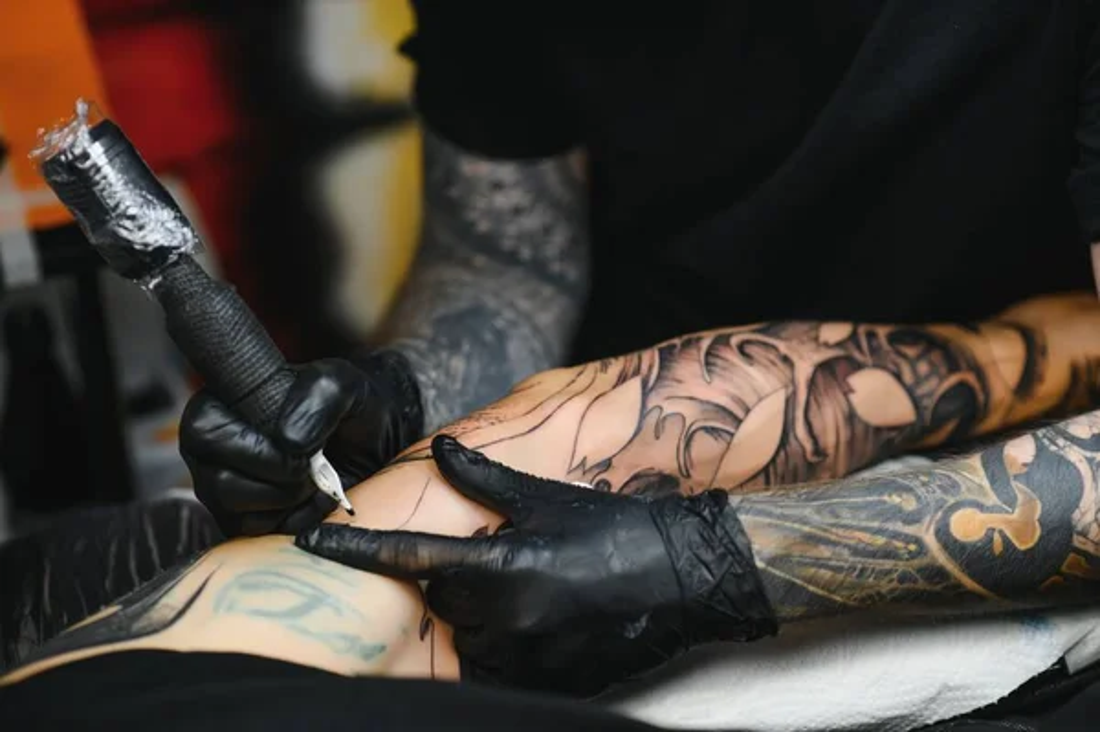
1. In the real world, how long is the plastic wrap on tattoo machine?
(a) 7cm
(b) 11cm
a
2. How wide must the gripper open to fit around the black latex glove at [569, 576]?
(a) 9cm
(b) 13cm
a
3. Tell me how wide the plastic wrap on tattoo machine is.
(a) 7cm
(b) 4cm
b
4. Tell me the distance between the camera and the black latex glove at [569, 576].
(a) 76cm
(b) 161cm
a
